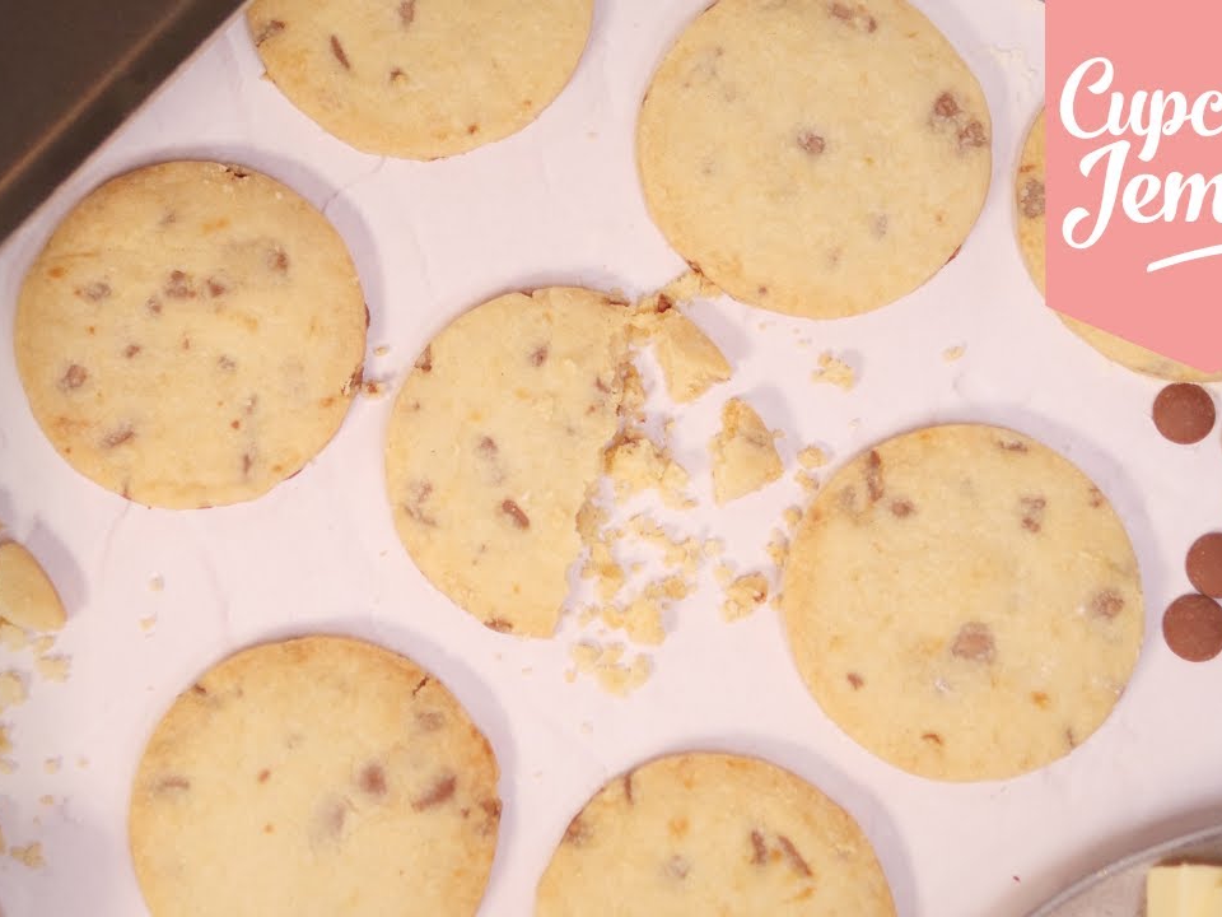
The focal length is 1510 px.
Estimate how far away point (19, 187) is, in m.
0.29
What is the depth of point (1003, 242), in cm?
31.5
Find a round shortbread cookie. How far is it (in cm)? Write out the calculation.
Location: (712, 846)
Opposite edges: (558, 846), (871, 848)
Apparent size = sqrt((871 - 558)^2 + (848 - 846)^2) = 313 px
True size ≈ 6.2 cm
Depth = focal length * true size / apparent size = 1510 * 6.2 / 313 = 29.9 cm
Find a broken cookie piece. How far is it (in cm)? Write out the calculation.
Location: (509, 447)
Opposite edges: (467, 610), (555, 288)
Apparent size = sqrt((555 - 467)^2 + (610 - 288)^2) = 334 px
True size ≈ 6.7 cm
Depth = focal length * true size / apparent size = 1510 * 6.7 / 334 = 30.3 cm
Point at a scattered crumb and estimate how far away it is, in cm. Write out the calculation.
Location: (742, 454)
Opposite edges: (738, 497), (744, 404)
Apparent size = sqrt((744 - 738)^2 + (497 - 404)^2) = 93 px
True size ≈ 1.9 cm
Depth = focal length * true size / apparent size = 1510 * 1.9 / 93 = 30.8 cm
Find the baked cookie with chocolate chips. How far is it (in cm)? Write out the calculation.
Location: (962, 604)
Opposite edges: (819, 497), (1109, 708)
Apparent size = sqrt((1109 - 819)^2 + (708 - 497)^2) = 359 px
True size ≈ 7.2 cm
Depth = focal length * true size / apparent size = 1510 * 7.2 / 359 = 30.3 cm
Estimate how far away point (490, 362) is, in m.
0.30
